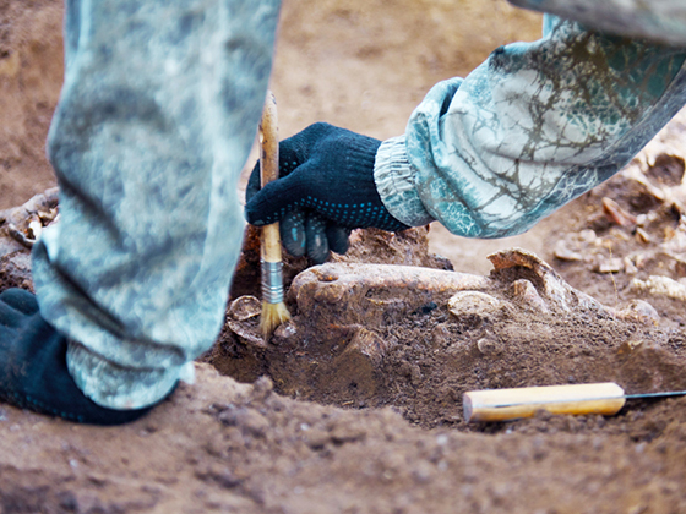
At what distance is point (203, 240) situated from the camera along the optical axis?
108 cm

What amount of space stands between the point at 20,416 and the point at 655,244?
351cm

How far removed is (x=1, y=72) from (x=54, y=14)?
2.21ft

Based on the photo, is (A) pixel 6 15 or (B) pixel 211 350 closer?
(B) pixel 211 350

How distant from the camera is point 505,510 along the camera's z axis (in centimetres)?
93

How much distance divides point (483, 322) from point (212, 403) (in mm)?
988

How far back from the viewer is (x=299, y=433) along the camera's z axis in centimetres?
121

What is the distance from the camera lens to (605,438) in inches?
44.4

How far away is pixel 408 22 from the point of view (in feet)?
19.4

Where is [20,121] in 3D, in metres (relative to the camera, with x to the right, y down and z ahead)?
(-2.18, -0.92, 3.81)

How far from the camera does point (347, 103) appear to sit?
5332mm

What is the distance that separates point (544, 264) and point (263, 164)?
48.0 inches

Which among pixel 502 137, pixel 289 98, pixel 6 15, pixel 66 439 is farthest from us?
pixel 289 98

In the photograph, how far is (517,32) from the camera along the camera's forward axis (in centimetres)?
555

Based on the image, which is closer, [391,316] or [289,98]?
[391,316]

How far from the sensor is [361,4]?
19.8ft

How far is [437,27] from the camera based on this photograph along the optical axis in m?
5.82

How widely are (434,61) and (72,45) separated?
521cm

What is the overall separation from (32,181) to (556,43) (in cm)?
347

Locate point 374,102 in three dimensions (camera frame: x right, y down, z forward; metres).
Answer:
(0.30, -1.48, 5.35)

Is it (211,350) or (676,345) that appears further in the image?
(211,350)

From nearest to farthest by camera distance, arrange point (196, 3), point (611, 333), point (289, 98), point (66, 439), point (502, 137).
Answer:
point (196, 3), point (66, 439), point (502, 137), point (611, 333), point (289, 98)

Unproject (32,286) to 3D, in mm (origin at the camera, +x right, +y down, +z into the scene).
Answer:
(-1201, 116, 2181)
